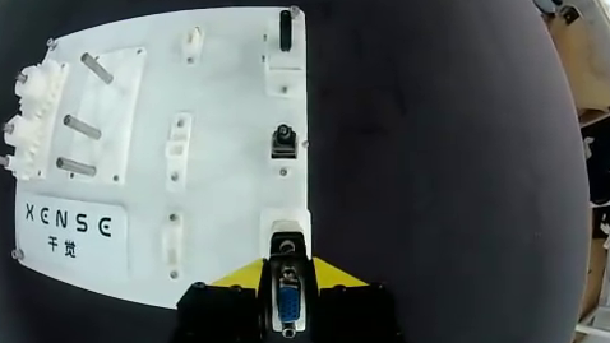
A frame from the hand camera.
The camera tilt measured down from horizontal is 79°.
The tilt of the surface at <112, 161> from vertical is 87°.
